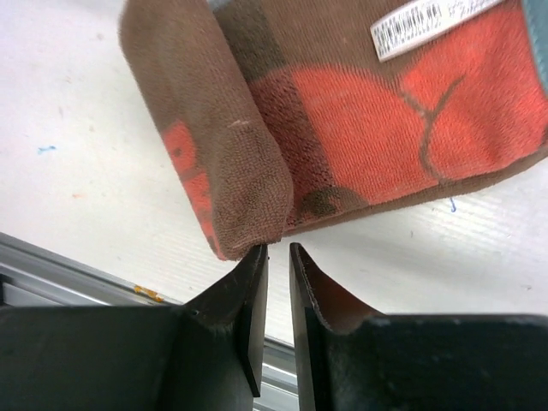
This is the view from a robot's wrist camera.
How far away along the pointing direction is the white barcode label from the gripper fingertips? (Unit: millimeters)
Answer:
64
Am I, at my fingertips, closer than 30 millimetres to the brown terry towel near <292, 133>?
Answer:
No
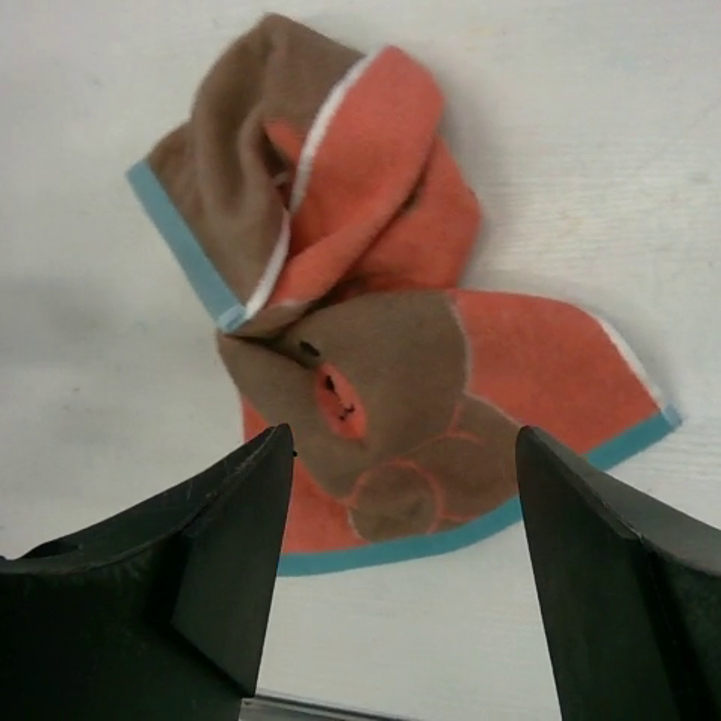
How far away along the pointing direction is the teal hem near <645, 434> from the gripper fingertips? (Unit: millimeters)
Answer:
74
Am I, at my fingertips, closer than 70 millimetres to the towel near <311, 203>?
Answer:
No
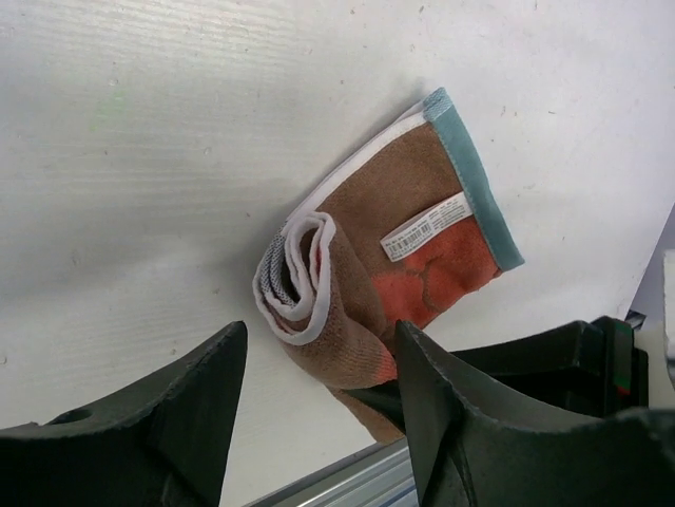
How far away along the pointing direction is the teal-trimmed hem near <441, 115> from the gripper fingertips? (Unit: millimeters)
Answer:
123
Am I, at my fingertips, closer than 70 millimetres to the brown terry towel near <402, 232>?
Answer:
No
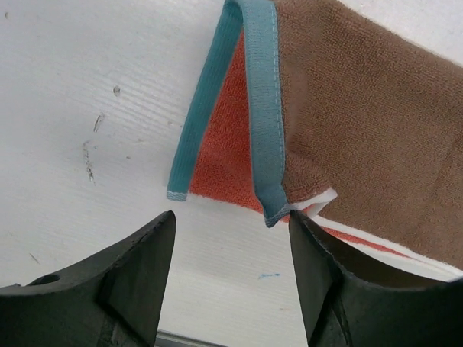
How far away along the pointing direction is the teal hem from the gripper fingertips? (Unit: millimeters)
Answer:
63
Am I, at my fingertips, closer than 190 millimetres to the towel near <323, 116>?
Answer:
Yes
